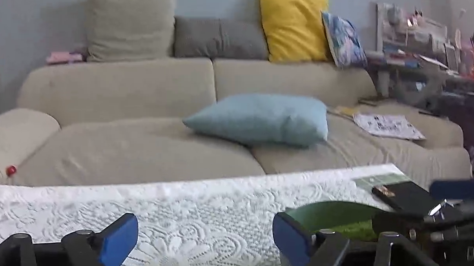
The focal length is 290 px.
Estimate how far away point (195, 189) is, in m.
0.622
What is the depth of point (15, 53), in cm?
133.2
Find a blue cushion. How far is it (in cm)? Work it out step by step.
Location: (247, 119)
Endpoints: (188, 117), (326, 121)
Span in pixels = sqrt((326 - 188)**2 + (121 - 117)**2) = 138 px
Actual span ~ 43.6 cm
Depth = focal length * actual span / span in pixels = 290 * 43.6 / 138 = 91.6 cm
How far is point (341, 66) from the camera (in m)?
1.451
